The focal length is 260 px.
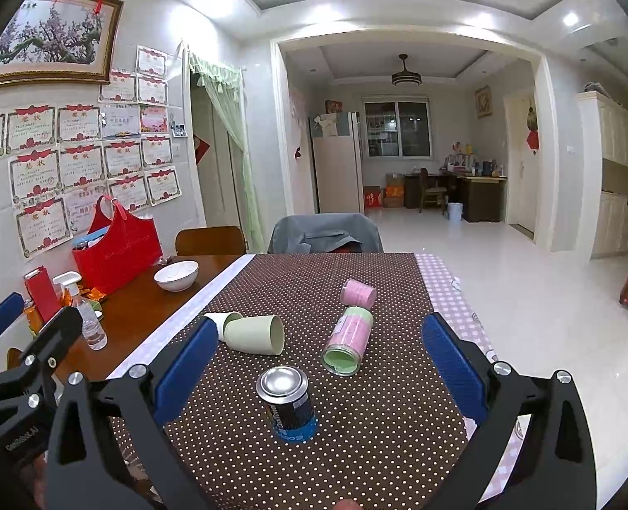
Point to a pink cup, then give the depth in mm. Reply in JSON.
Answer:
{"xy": [359, 292], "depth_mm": 575}

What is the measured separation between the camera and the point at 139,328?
1.852ft

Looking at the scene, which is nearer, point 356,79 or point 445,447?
point 445,447

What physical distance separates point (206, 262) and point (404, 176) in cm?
444.2

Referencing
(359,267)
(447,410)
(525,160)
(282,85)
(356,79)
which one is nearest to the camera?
(447,410)

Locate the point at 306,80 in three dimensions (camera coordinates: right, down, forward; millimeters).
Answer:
(-138, -2881, 3519)

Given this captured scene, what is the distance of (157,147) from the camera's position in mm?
1222

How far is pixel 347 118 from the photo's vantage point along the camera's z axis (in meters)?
3.514

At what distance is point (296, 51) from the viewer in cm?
251.4

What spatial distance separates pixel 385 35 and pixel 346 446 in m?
2.995

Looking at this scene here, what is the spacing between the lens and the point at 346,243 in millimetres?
1133

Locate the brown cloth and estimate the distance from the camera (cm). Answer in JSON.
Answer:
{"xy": [360, 445], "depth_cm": 27.6}

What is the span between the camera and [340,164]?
12.527 ft

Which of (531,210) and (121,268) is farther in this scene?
(531,210)

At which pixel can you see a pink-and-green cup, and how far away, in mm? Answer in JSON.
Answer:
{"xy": [346, 340], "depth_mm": 406}

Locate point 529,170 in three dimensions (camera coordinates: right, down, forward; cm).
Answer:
(312.6, -119.4, 258.1)

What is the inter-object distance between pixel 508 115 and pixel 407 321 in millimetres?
4037

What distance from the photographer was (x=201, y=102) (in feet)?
6.822

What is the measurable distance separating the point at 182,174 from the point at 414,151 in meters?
4.432

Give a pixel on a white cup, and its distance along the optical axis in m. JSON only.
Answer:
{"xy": [221, 319], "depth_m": 0.489}

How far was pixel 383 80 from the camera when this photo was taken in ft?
12.713

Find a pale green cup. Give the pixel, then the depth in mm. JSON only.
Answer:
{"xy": [255, 335], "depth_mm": 445}

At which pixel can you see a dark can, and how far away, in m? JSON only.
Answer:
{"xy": [288, 403], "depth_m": 0.255}
